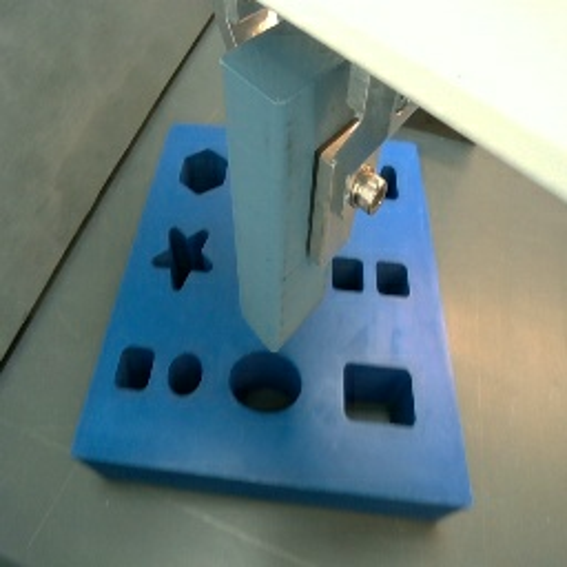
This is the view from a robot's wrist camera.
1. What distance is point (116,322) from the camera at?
23.5 cm
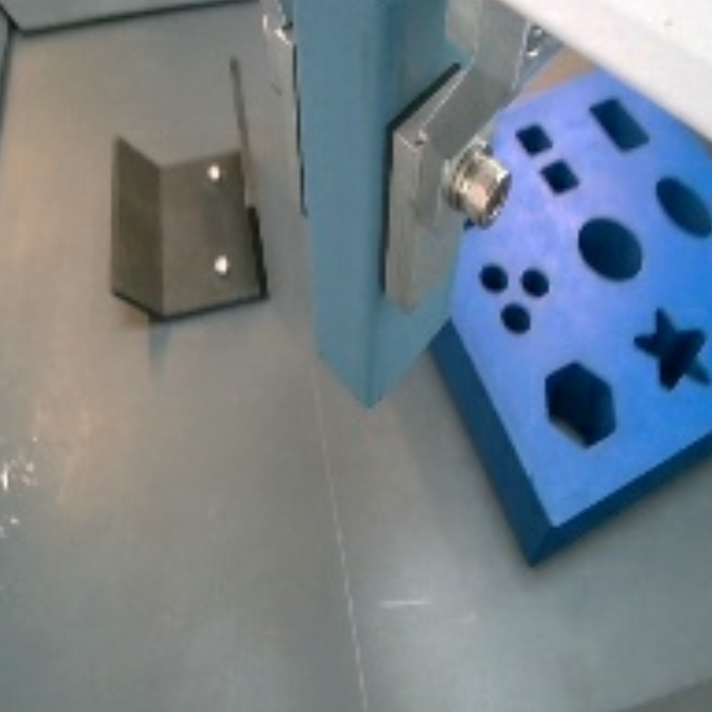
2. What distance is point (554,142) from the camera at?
43.1 cm
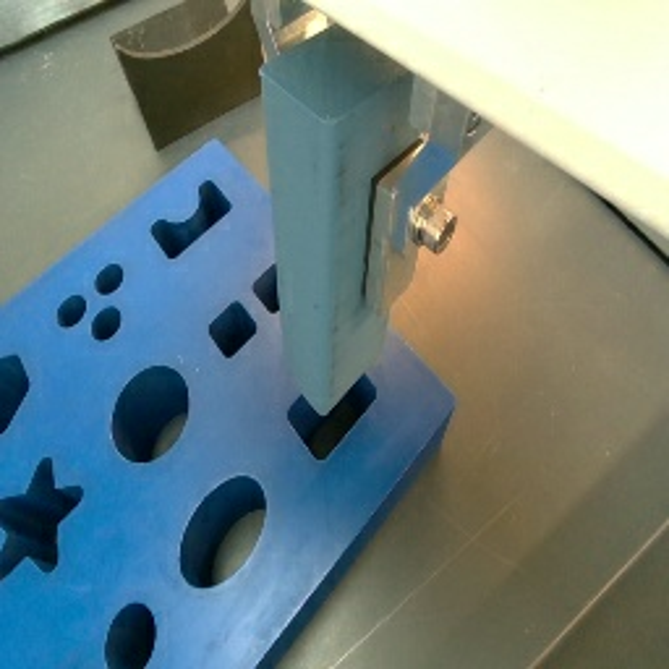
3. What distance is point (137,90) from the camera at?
34.5 cm
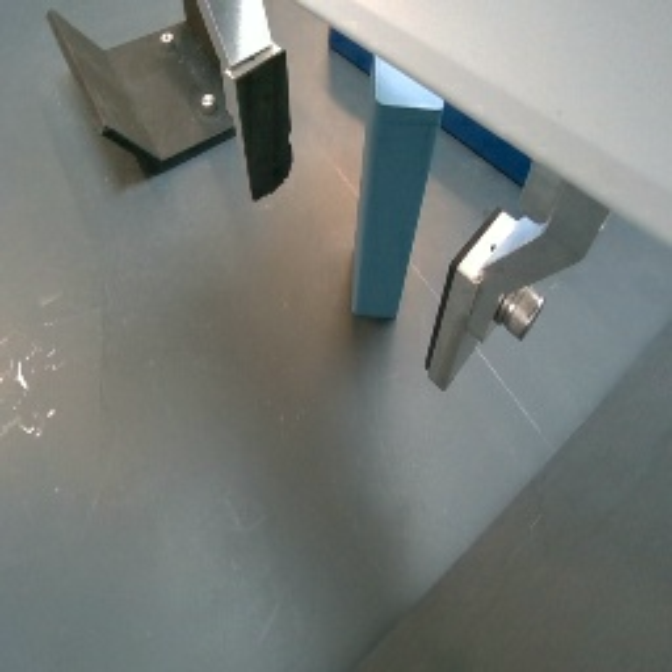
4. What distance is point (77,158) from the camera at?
28.0 cm
